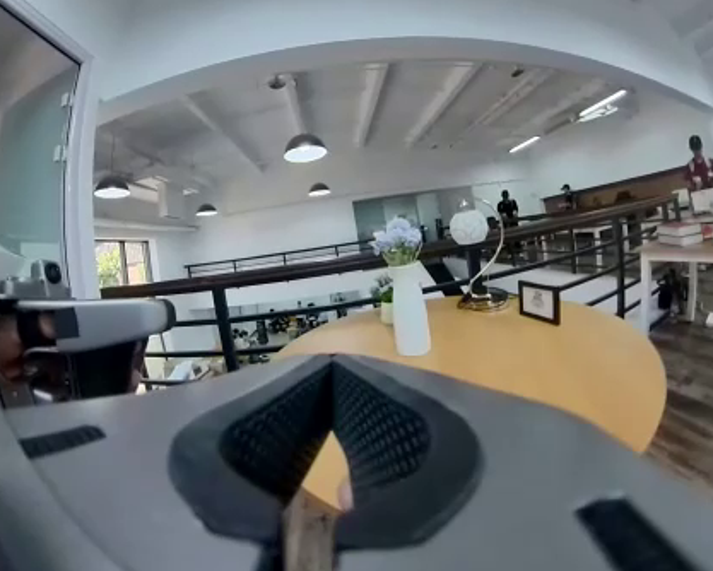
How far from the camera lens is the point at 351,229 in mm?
5955

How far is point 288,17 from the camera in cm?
84.9

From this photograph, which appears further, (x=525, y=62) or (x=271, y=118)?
(x=271, y=118)

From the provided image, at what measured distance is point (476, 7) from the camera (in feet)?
3.038

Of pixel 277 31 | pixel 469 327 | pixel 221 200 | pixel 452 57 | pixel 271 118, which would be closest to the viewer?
pixel 469 327

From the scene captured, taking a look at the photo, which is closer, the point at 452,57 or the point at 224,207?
the point at 452,57

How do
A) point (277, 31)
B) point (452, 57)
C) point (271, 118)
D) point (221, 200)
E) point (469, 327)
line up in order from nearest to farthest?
point (469, 327) < point (277, 31) < point (452, 57) < point (271, 118) < point (221, 200)

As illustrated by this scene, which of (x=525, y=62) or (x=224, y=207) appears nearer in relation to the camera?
(x=525, y=62)

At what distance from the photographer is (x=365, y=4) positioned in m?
0.874

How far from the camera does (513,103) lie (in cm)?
361.1

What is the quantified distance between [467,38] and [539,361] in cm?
157.5

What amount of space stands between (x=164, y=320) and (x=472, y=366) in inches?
21.40

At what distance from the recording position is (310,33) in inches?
34.82

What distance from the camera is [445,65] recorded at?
2.827m

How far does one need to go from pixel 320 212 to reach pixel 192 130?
10.810ft

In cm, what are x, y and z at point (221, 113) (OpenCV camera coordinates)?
(-202.0, -251.2, 296.9)

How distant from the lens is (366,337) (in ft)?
2.543

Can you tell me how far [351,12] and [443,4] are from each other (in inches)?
22.76

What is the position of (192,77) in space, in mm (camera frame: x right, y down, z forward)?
(-859, -1058, 905)

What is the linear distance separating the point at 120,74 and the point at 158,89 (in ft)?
0.998

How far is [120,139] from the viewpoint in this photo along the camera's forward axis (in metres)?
2.517

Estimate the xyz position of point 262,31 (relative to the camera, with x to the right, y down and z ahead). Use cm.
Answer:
(-46.1, -126.5, 85.3)

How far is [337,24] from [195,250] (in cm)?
619.5
